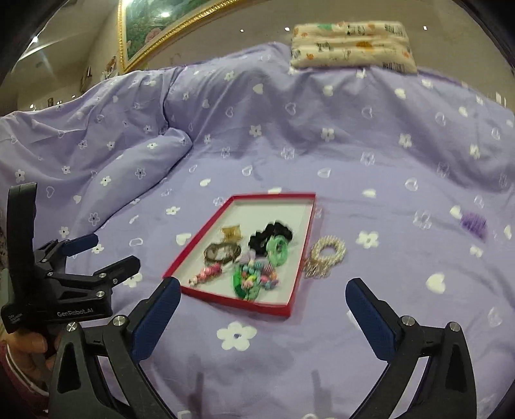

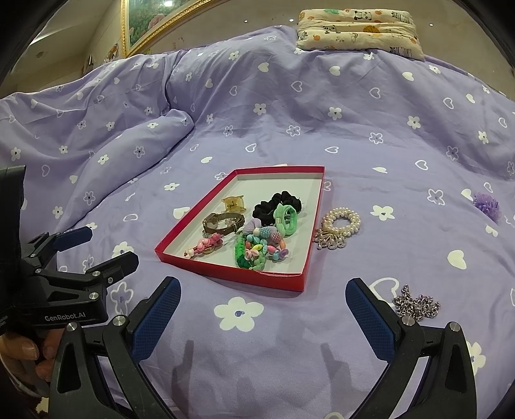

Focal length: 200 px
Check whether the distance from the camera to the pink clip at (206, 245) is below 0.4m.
Yes.
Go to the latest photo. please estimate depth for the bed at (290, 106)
0.532m.
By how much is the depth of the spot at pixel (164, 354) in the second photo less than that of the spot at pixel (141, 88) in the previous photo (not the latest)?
0.564m.
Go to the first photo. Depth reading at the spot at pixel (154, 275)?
0.321m.
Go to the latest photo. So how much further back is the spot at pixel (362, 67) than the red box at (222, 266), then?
0.204m.
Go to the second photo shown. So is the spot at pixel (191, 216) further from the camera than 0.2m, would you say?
Yes.
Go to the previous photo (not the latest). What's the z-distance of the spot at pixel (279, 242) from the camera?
0.324m.
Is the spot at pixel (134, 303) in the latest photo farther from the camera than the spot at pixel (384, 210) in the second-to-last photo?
No.
